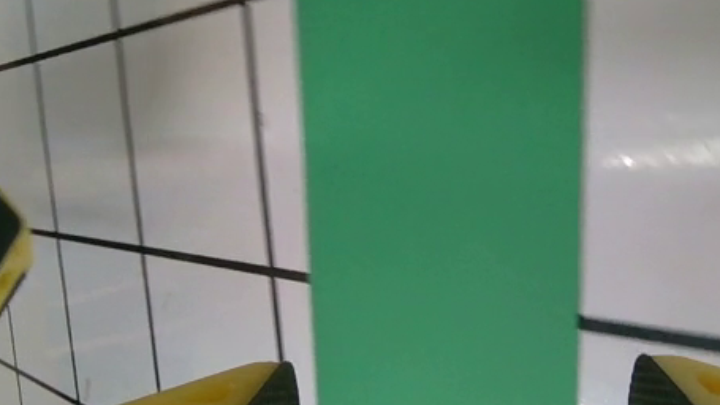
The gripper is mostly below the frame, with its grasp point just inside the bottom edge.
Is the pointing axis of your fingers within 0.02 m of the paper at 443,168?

Yes.

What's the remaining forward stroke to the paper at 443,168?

0.089 m.

